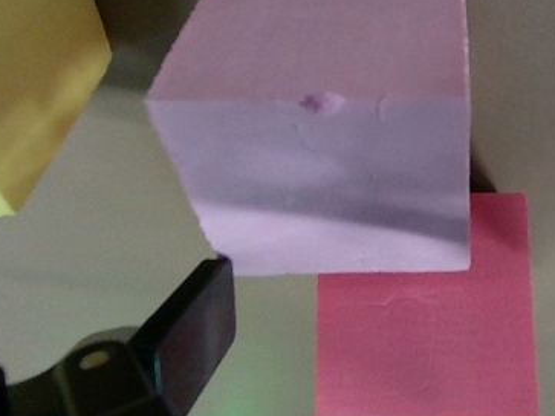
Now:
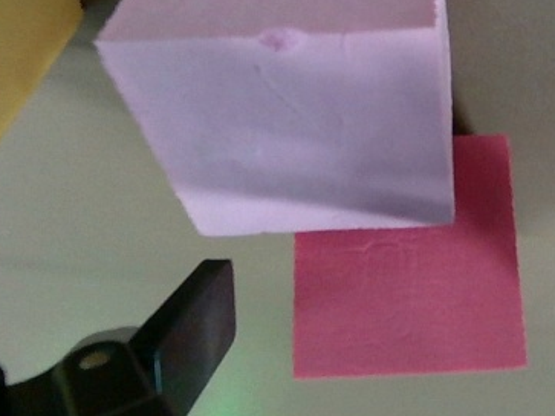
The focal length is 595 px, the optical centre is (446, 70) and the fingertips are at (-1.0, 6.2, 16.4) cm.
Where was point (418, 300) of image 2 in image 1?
[436, 354]
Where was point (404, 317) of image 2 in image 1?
[423, 370]
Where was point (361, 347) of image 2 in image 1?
[381, 399]
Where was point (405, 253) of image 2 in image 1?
[425, 308]
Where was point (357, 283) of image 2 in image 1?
[378, 337]
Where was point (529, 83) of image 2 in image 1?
[540, 118]
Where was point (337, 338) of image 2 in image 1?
[358, 390]
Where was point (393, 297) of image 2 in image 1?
[413, 351]
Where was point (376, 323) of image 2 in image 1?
[396, 376]
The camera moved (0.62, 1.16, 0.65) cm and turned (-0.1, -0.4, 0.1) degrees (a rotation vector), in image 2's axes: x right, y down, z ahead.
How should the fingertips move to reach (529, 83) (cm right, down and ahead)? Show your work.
In image 1: (540, 118)
Lens distortion: small
Corrected for the turn = (540, 118) rotated by (0.1, 0.4, -0.1) degrees = (544, 117)
Parallax in y = 117 - 83 = 34 px
Pixels from centre = 117 - 70 = 47 px
Depth = (focal length * move down - pixels from centre * move ahead) / parallax = (595 * 1.16 - 47 * 0.65) / 34 = (690.2 - 30.55) / 34 = 659.65 / 34 = 19.4 cm
Right of the camera = (x - centre x) * depth / focal length = (529 - 446) * 19.4 / 595 = 2.7 cm
Down from the camera = (y - centre y) * depth / focal length = (83 - 70) * 19.4 / 595 = 0.4 cm
From the fingertips = (right, down, depth) - fingertips = (2.7, 0.4, 19.4) - (-1.0, 6.2, 16.4) = (3.7, -5.8, 3.0) cm
If I closed now, would that point be between the fingertips? no
